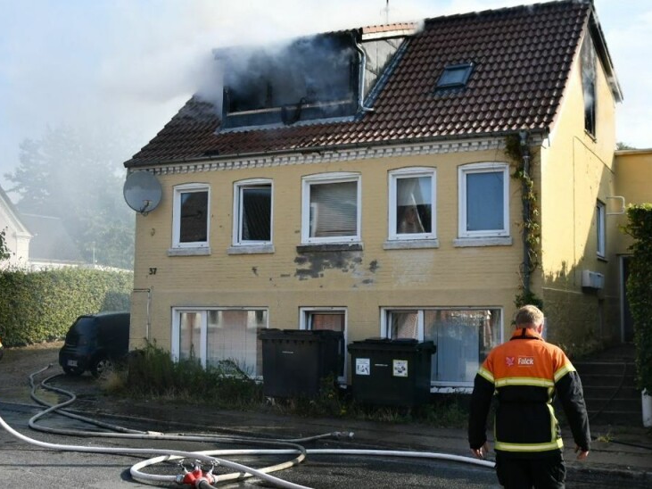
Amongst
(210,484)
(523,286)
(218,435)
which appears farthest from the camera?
(523,286)

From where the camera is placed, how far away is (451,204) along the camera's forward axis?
15599 mm

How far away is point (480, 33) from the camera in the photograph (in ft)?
59.6

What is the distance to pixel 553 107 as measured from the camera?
15.1 meters

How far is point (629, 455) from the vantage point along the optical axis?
11.1m

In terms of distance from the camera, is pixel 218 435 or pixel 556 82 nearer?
pixel 218 435

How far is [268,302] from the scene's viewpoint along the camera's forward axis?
671 inches

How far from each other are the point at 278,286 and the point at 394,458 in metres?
6.79

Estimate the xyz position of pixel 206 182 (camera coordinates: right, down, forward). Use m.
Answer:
(-2.50, -1.30, 17.99)

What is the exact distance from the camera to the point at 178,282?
59.3 feet

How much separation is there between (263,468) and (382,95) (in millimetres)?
10130

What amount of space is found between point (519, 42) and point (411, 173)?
3.72 m

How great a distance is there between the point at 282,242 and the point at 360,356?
3382mm

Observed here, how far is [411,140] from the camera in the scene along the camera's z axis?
15801 millimetres

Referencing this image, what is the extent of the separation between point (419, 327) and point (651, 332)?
4.48 m

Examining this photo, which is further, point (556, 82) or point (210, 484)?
point (556, 82)

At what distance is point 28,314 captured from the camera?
83.4 ft

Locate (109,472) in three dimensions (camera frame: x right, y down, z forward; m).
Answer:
(-2.26, 2.38, 8.96)

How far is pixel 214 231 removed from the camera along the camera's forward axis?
17.8m

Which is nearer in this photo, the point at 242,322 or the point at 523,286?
the point at 523,286

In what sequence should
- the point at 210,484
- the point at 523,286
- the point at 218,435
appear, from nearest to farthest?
the point at 210,484
the point at 218,435
the point at 523,286

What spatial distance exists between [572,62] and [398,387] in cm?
686

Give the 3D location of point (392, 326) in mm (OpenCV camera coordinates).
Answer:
(1232, 1525, 16160)
